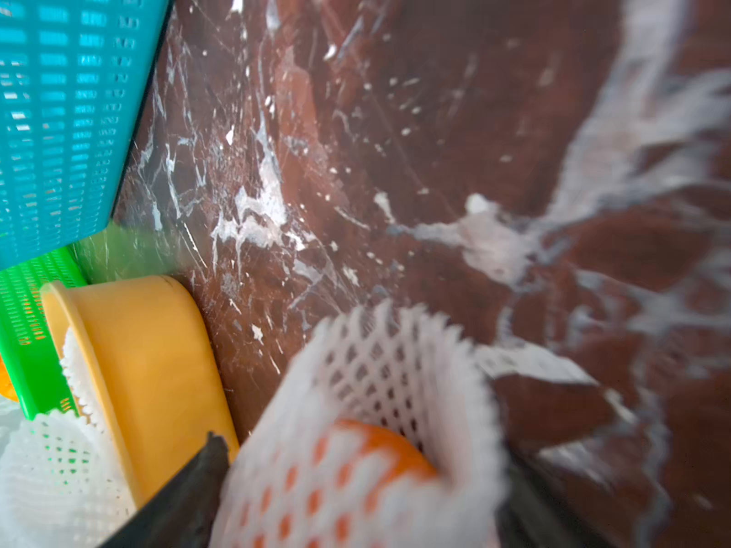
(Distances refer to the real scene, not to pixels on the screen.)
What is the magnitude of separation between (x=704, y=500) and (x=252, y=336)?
17.2cm

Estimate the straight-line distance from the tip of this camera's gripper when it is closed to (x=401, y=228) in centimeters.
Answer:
6.6

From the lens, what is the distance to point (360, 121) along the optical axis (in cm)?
9.9

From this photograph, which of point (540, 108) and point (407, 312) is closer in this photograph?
point (540, 108)

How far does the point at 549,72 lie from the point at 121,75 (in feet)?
0.677

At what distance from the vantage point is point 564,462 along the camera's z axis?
85 mm

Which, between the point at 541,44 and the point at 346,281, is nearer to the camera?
the point at 541,44

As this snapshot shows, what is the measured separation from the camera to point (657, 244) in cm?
6.5

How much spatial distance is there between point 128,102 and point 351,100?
167mm

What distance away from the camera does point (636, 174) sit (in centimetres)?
6.4

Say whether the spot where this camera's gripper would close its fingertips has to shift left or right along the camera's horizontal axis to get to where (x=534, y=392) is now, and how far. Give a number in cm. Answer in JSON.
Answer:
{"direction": "right", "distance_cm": 4.9}

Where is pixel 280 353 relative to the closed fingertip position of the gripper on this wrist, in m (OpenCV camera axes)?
(-0.041, -0.012, 0.064)

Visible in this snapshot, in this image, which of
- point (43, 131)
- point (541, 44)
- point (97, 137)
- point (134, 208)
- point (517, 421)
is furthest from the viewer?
point (134, 208)

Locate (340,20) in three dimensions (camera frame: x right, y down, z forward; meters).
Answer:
(-0.008, -0.073, 0.095)

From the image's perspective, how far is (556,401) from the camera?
8.3 centimetres

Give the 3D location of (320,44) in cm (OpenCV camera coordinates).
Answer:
(-1.5, -7.1, 10.1)

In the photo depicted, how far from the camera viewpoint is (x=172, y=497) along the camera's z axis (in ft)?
0.226

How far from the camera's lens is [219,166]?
0.507ft

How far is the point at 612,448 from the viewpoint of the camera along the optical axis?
7.8 cm

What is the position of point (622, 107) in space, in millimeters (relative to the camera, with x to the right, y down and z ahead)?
(50, -31, 63)

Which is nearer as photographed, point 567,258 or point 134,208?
point 567,258

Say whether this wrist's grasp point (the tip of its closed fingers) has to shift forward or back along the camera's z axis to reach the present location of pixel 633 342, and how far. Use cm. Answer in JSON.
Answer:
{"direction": "back", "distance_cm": 2.4}

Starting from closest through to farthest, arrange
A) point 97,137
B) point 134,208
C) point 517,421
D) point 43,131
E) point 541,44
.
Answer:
point 541,44 < point 517,421 < point 43,131 < point 97,137 < point 134,208

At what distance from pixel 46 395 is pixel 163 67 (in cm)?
34.7

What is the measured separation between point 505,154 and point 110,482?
22.3 centimetres

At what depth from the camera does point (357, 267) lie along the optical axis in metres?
0.114

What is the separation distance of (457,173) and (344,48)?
5.2 cm
